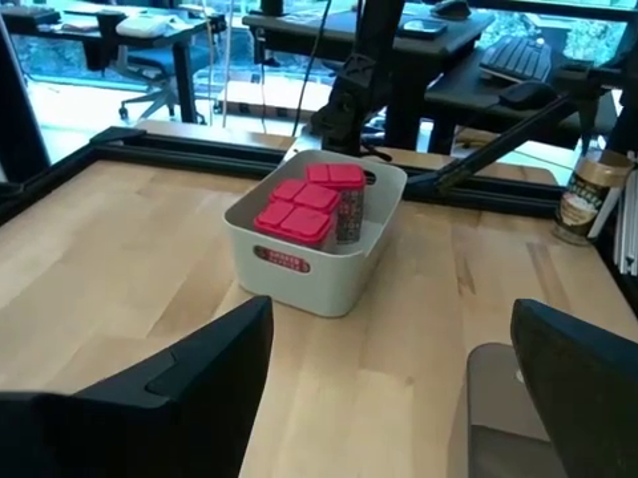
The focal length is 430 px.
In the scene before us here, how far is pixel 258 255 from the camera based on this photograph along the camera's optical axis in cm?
39.3

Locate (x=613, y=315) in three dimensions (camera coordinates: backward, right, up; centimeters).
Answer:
(-43.1, 30.9, -8.0)

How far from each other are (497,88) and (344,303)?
0.70m

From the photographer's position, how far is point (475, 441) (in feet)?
1.02

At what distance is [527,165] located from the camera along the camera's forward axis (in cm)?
72.4

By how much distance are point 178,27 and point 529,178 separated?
1.84m

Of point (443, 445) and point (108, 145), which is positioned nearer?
point (443, 445)

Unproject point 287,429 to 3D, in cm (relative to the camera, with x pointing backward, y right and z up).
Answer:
(-31.7, -2.3, -14.1)

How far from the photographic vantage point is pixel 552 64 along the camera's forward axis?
96.5cm

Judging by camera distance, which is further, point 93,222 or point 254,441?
point 93,222

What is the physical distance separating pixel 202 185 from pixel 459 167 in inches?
14.03

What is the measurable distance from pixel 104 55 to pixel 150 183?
108.23 inches

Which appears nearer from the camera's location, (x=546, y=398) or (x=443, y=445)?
(x=546, y=398)

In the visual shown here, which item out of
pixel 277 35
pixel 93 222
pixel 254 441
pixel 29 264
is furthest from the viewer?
pixel 277 35

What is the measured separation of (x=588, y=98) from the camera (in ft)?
1.43

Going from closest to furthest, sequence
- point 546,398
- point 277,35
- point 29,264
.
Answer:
point 546,398 < point 29,264 < point 277,35

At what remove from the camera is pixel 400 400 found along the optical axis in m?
0.34

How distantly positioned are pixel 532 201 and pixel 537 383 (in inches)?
22.53

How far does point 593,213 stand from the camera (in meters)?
0.51

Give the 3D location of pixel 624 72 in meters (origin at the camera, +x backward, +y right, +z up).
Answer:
(-0.410, 0.304, 0.167)

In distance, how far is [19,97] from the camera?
3.970 ft

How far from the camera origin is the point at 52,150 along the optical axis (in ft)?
8.39

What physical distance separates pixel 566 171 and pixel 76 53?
366.2 centimetres
